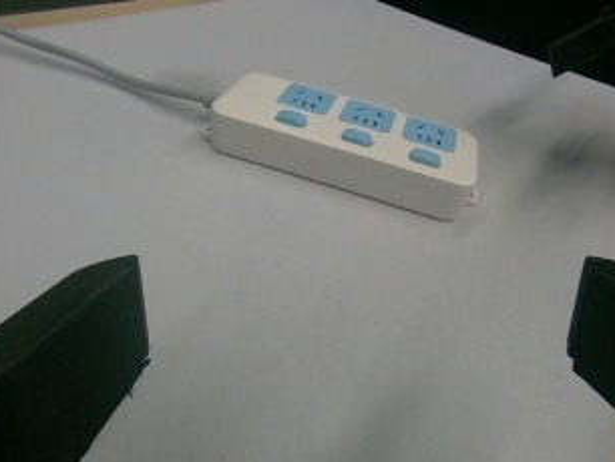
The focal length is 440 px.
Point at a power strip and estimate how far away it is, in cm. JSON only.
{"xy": [386, 155], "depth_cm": 25.5}
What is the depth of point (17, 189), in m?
0.232
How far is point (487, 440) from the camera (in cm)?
17.1
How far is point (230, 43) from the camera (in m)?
0.414
